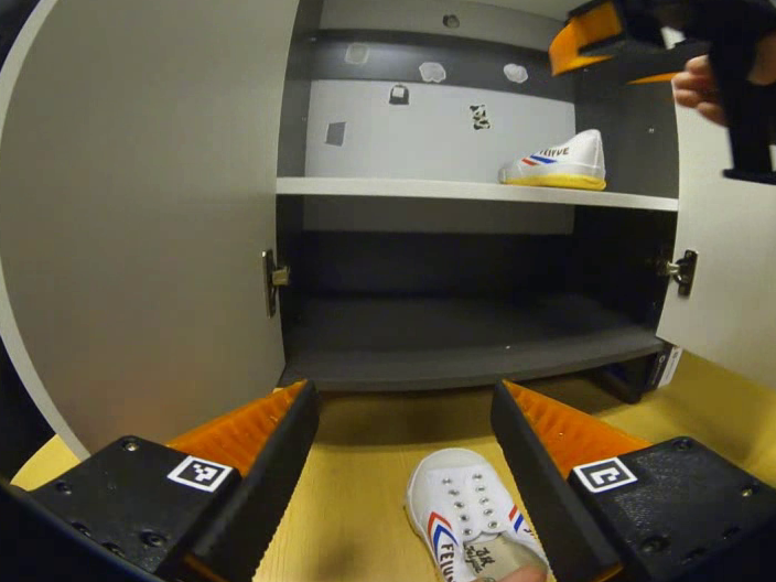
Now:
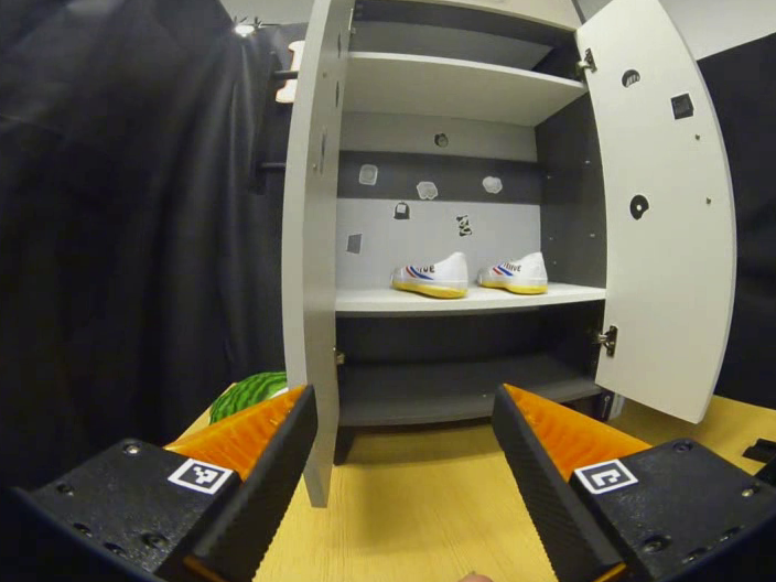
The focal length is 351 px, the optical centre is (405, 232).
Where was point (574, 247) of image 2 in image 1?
[625, 150]
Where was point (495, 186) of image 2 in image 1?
[519, 75]
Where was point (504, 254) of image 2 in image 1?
[530, 161]
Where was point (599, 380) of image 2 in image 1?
[662, 332]
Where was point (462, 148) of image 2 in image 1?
[477, 31]
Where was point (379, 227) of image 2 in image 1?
[369, 114]
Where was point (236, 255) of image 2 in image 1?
hidden
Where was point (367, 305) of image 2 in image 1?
[329, 189]
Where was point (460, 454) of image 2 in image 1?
[456, 436]
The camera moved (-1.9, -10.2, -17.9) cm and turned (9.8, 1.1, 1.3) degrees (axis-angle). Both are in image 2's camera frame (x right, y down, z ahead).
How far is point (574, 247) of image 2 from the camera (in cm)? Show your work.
Same point in image 1: (625, 150)
Lens distortion: too large to triangulate
Depth ~ 64.5 cm
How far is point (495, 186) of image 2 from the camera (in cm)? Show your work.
Same point in image 1: (519, 75)
Lens distortion: too large to triangulate
Depth ~ 78.8 cm
